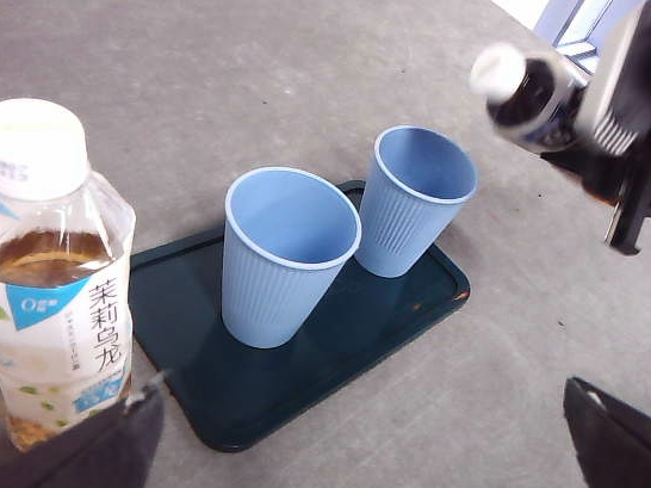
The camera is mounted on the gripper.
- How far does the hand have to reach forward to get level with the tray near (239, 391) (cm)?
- 19.8 cm
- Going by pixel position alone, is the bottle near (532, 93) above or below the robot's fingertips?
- above
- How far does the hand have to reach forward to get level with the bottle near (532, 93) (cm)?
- 21.3 cm
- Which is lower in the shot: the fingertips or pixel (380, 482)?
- pixel (380, 482)
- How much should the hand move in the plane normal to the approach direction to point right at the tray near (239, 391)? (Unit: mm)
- left 83 mm, then down 129 mm
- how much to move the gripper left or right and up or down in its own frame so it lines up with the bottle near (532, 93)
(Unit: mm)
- right 92 mm, then up 55 mm
